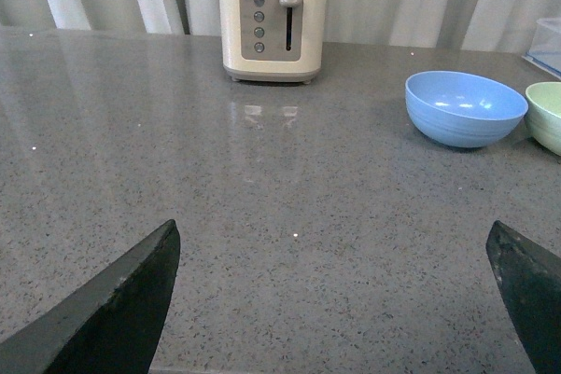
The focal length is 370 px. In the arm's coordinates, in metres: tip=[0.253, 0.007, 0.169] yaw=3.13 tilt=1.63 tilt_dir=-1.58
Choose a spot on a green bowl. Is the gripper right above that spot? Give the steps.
Green bowl: at (558, 119)
Spot straight below the gripper: below the image
Gap right in the image ~ 0.271 m
Gap up in the image ~ 0.280 m
Image right, in the arm's axes = (cos(yaw), sin(yaw)) = (cos(3.13), sin(3.13)) = (-1.000, 0.012)
Image up, in the arm's axes = (-sin(yaw), cos(yaw)) = (-0.012, -1.000)
Move = gap right * image right + gap up * image up = 0.271 * (-1.000, 0.012) + 0.280 * (-0.012, -1.000) = (-0.274, -0.277) m
New position = tip + move = (0.253, 0.007) + (-0.274, -0.277) = (-0.021, -0.270) m
Distance to move = sqrt((-0.274)**2 + (-0.277)**2) = 0.390 m
Lined up (within 0.02 m)? 0.390 >= 0.02, so no
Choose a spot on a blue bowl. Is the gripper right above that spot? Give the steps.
Blue bowl: at (441, 115)
Spot straight below the gripper: below the image
Gap right in the image ~ 0.146 m
Gap up in the image ~ 0.278 m
Image right, in the arm's axes = (cos(yaw), sin(yaw)) = (cos(3.13), sin(3.13)) = (-1.000, 0.012)
Image up, in the arm's axes = (-sin(yaw), cos(yaw)) = (-0.012, -1.000)
Move = gap right * image right + gap up * image up = 0.146 * (-1.000, 0.012) + 0.278 * (-0.012, -1.000) = (-0.149, -0.276) m
New position = tip + move = (0.253, 0.007) + (-0.149, -0.276) = (0.104, -0.269) m
Distance to move = sqrt((-0.149)**2 + (-0.276)**2) = 0.314 m
Lined up (within 0.02 m)? 0.314 >= 0.02, so no
